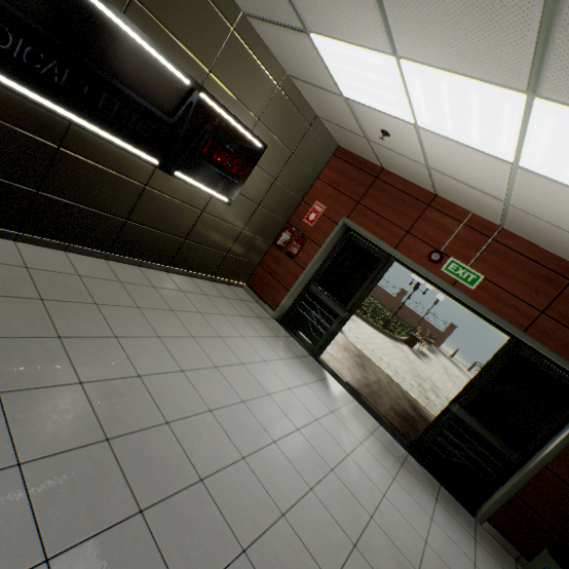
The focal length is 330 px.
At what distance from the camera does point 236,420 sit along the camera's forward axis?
122 inches

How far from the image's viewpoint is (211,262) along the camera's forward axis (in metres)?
5.60

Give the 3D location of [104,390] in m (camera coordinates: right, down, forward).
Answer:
(-1.36, 0.80, 2.43)

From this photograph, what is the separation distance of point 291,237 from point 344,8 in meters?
4.10

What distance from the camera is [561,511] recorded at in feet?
13.3

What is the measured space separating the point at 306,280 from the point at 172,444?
4.19 metres

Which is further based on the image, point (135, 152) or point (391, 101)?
point (135, 152)

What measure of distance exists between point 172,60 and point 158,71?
182 mm

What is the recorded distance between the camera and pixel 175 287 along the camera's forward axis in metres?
4.75

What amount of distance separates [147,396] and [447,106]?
344 centimetres

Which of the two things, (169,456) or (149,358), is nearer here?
(169,456)

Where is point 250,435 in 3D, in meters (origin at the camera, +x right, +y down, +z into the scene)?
(-0.32, 1.39, 3.05)

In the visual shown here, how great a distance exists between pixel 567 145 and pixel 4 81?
4221mm

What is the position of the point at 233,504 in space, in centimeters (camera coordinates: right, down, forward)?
(-36, 154, 233)

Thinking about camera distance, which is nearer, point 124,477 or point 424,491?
point 124,477

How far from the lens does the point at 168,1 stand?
2967 mm

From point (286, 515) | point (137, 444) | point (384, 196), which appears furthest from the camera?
point (384, 196)

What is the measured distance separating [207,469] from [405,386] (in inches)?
359

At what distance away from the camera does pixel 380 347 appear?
519 inches

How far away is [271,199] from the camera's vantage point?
5.69m

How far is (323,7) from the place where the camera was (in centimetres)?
254

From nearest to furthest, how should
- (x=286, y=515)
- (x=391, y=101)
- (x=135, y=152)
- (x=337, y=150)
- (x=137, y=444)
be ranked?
(x=137, y=444) < (x=286, y=515) < (x=391, y=101) < (x=135, y=152) < (x=337, y=150)

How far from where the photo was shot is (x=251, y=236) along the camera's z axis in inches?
233
